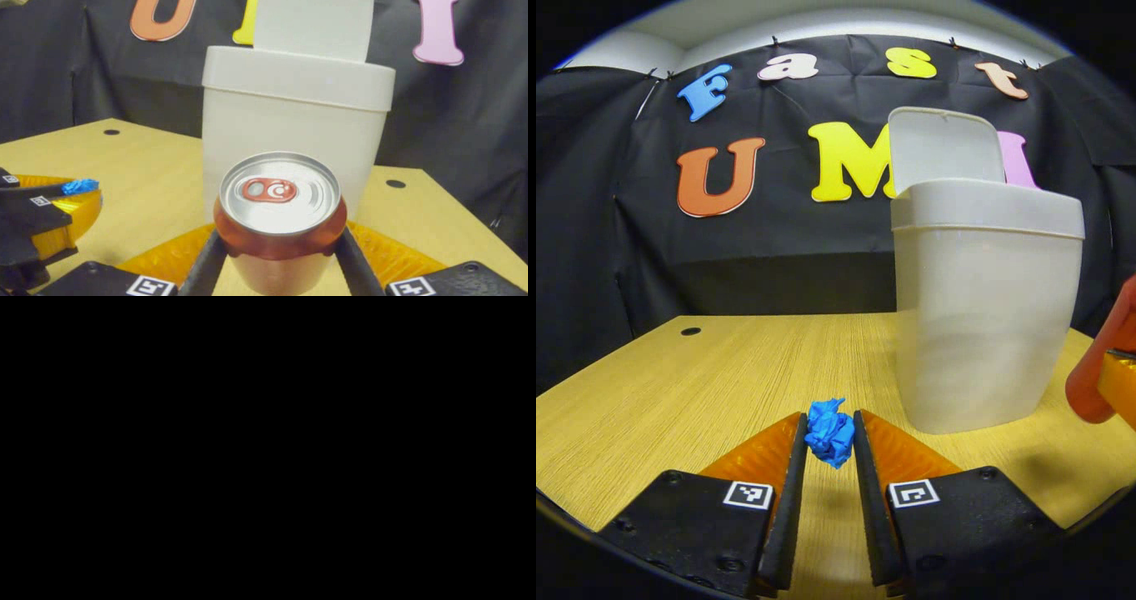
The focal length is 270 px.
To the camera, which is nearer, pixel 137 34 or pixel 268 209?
pixel 268 209

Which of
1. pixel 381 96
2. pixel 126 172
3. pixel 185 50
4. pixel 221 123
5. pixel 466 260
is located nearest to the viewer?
pixel 381 96

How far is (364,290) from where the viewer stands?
3.21 inches

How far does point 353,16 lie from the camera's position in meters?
0.341

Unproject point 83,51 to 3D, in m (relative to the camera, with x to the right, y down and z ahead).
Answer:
(-0.781, -0.422, 0.824)

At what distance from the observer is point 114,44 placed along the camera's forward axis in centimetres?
80.7

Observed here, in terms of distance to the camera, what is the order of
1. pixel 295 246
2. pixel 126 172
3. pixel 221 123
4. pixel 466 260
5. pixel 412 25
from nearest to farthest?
pixel 295 246
pixel 221 123
pixel 466 260
pixel 126 172
pixel 412 25

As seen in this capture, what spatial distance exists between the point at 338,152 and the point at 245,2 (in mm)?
711

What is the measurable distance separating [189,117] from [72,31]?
703mm

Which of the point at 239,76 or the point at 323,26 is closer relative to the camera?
the point at 239,76

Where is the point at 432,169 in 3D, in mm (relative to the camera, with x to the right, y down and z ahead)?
(535, 99, 703)

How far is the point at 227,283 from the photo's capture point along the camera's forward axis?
28.7 centimetres

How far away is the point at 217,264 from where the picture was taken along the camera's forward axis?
119mm

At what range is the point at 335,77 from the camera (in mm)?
212

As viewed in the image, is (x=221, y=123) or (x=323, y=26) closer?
(x=221, y=123)

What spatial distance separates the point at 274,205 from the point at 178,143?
71.0 centimetres

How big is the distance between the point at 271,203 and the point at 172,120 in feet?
2.677

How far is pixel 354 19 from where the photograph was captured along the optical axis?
34.3cm

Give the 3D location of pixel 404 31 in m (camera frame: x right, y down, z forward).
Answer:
(0.409, -0.372, 0.600)

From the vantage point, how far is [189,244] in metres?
0.122

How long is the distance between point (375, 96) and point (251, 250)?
0.183 metres

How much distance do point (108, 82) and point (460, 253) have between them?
3.994ft

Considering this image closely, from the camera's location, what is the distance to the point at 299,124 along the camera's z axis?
0.235 m
